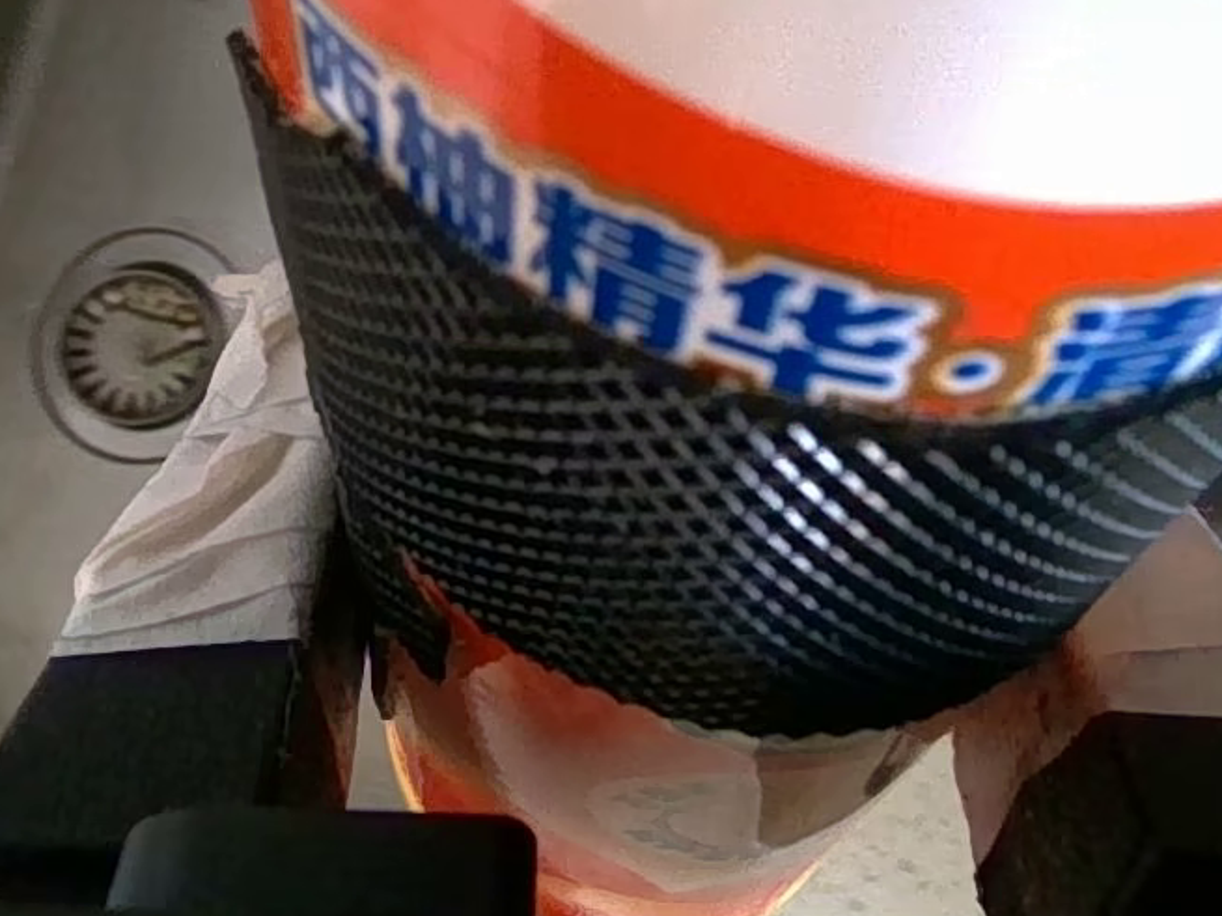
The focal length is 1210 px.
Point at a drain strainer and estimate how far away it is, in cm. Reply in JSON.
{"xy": [129, 331], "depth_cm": 61.2}
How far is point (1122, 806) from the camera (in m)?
0.08
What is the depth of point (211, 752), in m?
0.08
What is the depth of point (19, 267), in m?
0.62
